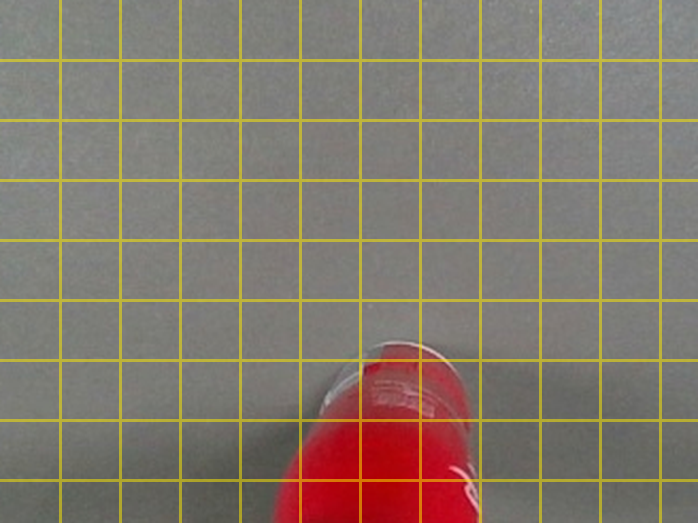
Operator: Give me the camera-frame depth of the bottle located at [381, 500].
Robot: The camera is separated from the bottle located at [381, 500] by 17.4 cm.
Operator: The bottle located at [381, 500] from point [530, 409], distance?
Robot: The estimated distance from point [530, 409] to the bottle located at [381, 500] is 13.7 cm.
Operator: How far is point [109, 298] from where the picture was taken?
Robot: The camera sees point [109, 298] at a depth of 30.6 cm.
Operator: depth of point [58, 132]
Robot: Point [58, 132] lies at roughly 30.2 cm from the camera.
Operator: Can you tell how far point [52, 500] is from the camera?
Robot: Along the camera's viewing axis, point [52, 500] is 31.4 cm out.
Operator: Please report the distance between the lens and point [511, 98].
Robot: In camera coordinates, point [511, 98] has a depth of 28.9 cm.
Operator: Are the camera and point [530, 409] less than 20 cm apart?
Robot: no
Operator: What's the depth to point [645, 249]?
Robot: The camera sees point [645, 249] at a depth of 28.9 cm.
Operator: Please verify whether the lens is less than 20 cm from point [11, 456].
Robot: no
